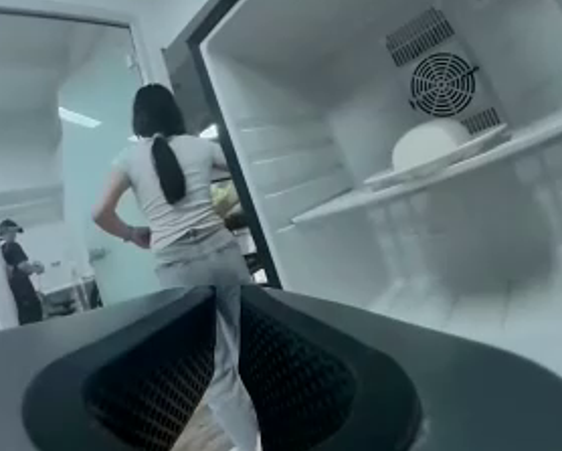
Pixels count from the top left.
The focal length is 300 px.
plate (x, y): (482, 142)
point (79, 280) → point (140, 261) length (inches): 13.3
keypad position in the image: Not in frame
